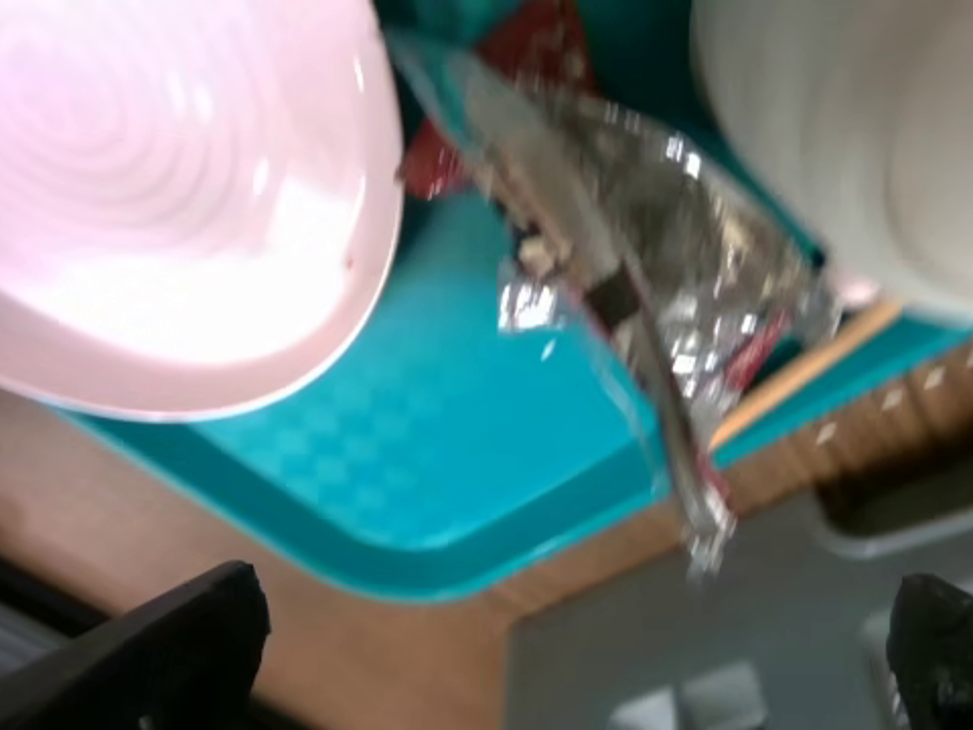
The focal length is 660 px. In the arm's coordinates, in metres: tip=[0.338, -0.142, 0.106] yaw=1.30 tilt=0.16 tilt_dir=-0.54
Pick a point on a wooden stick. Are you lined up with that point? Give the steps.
Wooden stick: at (805, 374)
Going straight down, the gripper lands at: (595, 264)
Offset right in the image ~ 0.060 m
Offset up in the image ~ -0.026 m
Image right, in the arm's axes = (cos(yaw), sin(yaw)) = (cos(1.30), sin(1.30)) = (0.267, 0.964)
Image up, in the arm's axes = (-sin(yaw), cos(yaw)) = (-0.964, 0.267)
Move = offset right * image right + offset up * image up = 0.060 * (0.267, 0.964) + (-0.026) * (-0.964, 0.267) = (0.041, 0.051) m
New position = tip + move = (0.338, -0.142) + (0.041, 0.051) = (0.379, -0.091) m
Distance to move = sqrt(0.041**2 + 0.051**2) = 0.065 m
Lined up (within 0.02 m)? 0.065 >= 0.02, so no
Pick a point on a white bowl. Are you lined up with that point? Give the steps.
White bowl: at (963, 142)
Going straight down, the gripper lands at: (595, 264)
Offset right in the image ~ 0.046 m
Offset up in the image ~ 0.059 m
Image right, in the arm's axes = (cos(yaw), sin(yaw)) = (cos(1.30), sin(1.30)) = (0.267, 0.964)
Image up, in the arm's axes = (-sin(yaw), cos(yaw)) = (-0.964, 0.267)
Move = offset right * image right + offset up * image up = 0.046 * (0.267, 0.964) + 0.059 * (-0.964, 0.267) = (-0.045, 0.060) m
New position = tip + move = (0.338, -0.142) + (-0.045, 0.060) = (0.293, -0.082) m
Distance to move = sqrt((-0.045)**2 + 0.060**2) = 0.075 m
Lined up (within 0.02 m)? 0.075 >= 0.02, so no
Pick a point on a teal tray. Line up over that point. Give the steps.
Teal tray: at (396, 467)
Going straight down, the gripper lands at: (595, 264)
Offset right in the image ~ -0.070 m
Offset up in the image ~ -0.085 m
Image right, in the arm's axes = (cos(yaw), sin(yaw)) = (cos(1.30), sin(1.30)) = (0.267, 0.964)
Image up, in the arm's axes = (-sin(yaw), cos(yaw)) = (-0.964, 0.267)
Move = offset right * image right + offset up * image up = -0.070 * (0.267, 0.964) + (-0.085) * (-0.964, 0.267) = (0.063, -0.090) m
New position = tip + move = (0.338, -0.142) + (0.063, -0.090) = (0.401, -0.232) m
Distance to move = sqrt(0.063**2 + (-0.090)**2) = 0.110 m
Already lined up (within 0.02 m)? 0.110 >= 0.02, so no
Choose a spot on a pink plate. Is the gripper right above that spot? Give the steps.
Pink plate: at (132, 163)
Going straight down, the gripper lands at: (595, 264)
Offset right in the image ~ -0.123 m
Offset up in the image ~ 0.026 m
Image right, in the arm's axes = (cos(yaw), sin(yaw)) = (cos(1.30), sin(1.30)) = (0.267, 0.964)
Image up, in the arm's axes = (-sin(yaw), cos(yaw)) = (-0.964, 0.267)
Move = offset right * image right + offset up * image up = -0.123 * (0.267, 0.964) + 0.026 * (-0.964, 0.267) = (-0.058, -0.112) m
New position = tip + move = (0.338, -0.142) + (-0.058, -0.112) = (0.280, -0.254) m
Distance to move = sqrt((-0.058)**2 + (-0.112)**2) = 0.126 m
Lined up (within 0.02 m)? 0.126 >= 0.02, so no
